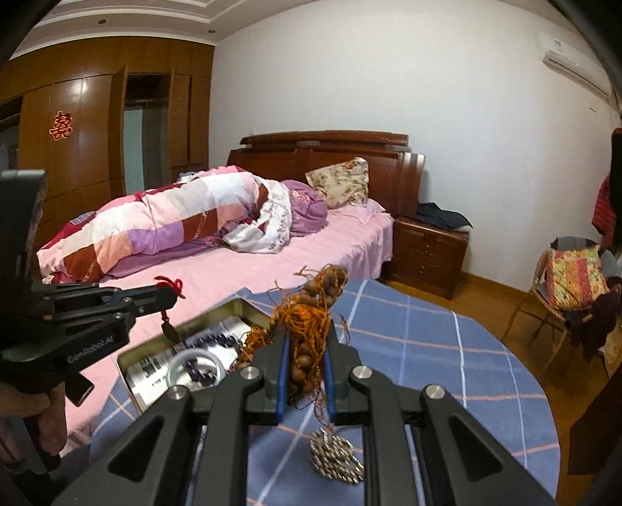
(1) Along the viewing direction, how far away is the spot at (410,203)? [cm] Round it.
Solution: Depth: 160 cm.
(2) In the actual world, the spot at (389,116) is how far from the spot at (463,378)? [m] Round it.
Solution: 1.99 m or so.
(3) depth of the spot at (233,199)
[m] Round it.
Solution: That's 0.97 m.
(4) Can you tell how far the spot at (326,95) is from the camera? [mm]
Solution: I'd say 1899 mm.
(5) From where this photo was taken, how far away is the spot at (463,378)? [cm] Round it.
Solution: About 24 cm.
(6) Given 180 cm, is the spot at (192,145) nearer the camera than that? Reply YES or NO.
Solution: NO
